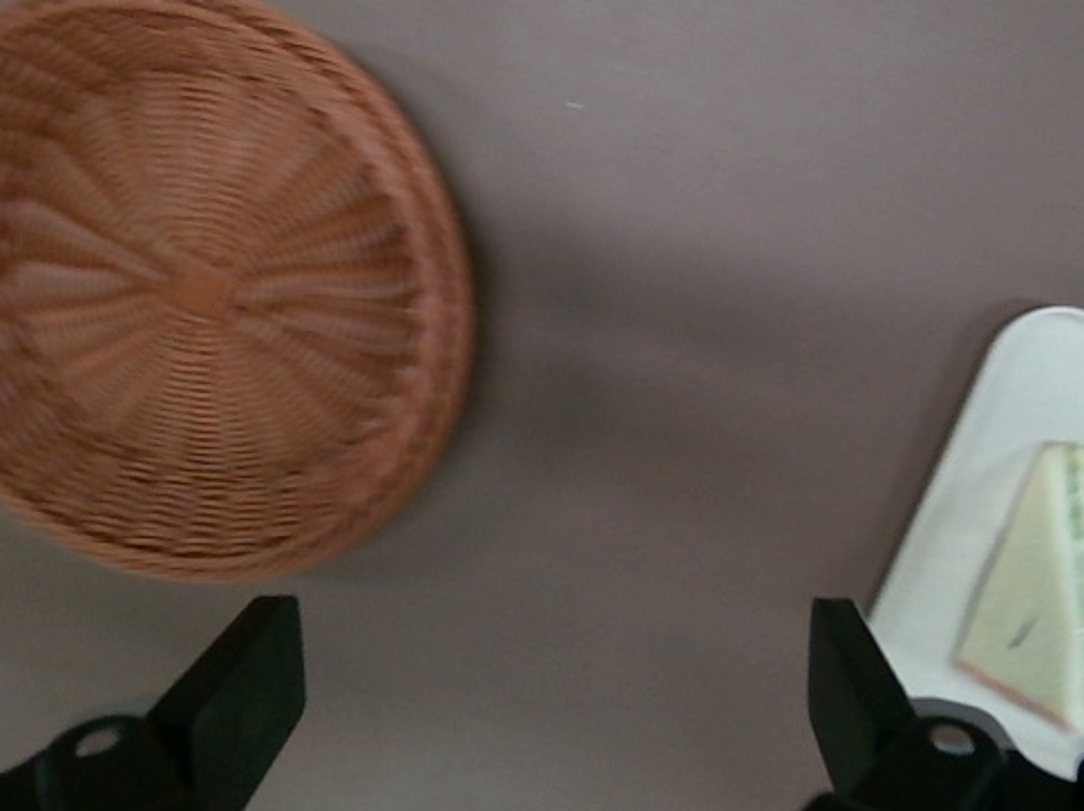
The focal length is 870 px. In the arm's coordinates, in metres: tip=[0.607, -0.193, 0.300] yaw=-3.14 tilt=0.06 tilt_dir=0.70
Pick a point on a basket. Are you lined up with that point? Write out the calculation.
Basket: at (175, 280)
Where the gripper would land: (629, 315)
Offset right in the picture ≈ -0.235 m
Offset up in the picture ≈ 0.020 m
Picture right, in the arm's axes = (cos(yaw), sin(yaw)) = (cos(-3.14), sin(-3.14)) = (-1.000, -0.002)
Picture up, in the arm's axes = (-sin(yaw), cos(yaw)) = (0.002, -1.000)
Move = offset right * picture right + offset up * picture up = -0.235 * (-1.000, -0.002) + 0.020 * (0.002, -1.000) = (0.235, -0.020) m
Goal = tip + move = (0.607, -0.193) + (0.235, -0.020) = (0.842, -0.213) m
Distance to move = sqrt(0.235^2 + (-0.020)^2) = 0.236 m
Lined up (within 0.02 m)? 0.236 >= 0.02, so no
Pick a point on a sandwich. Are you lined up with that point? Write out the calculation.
Sandwich: at (1067, 588)
Where the gripper would land: (629, 315)
Offset right in the picture ≈ 0.211 m
Offset up in the picture ≈ -0.120 m
Picture right, in the arm's axes = (cos(yaw), sin(yaw)) = (cos(-3.14), sin(-3.14)) = (-1.000, -0.002)
Picture up, in the arm's axes = (-sin(yaw), cos(yaw)) = (0.002, -1.000)
Move = offset right * picture right + offset up * picture up = 0.211 * (-1.000, -0.002) + (-0.120) * (0.002, -1.000) = (-0.211, 0.120) m
Goal = tip + move = (0.607, -0.193) + (-0.211, 0.120) = (0.396, -0.073) m
Distance to move = sqrt((-0.211)^2 + 0.120^2) = 0.243 m
Lined up (within 0.02 m)? 0.243 >= 0.02, so no
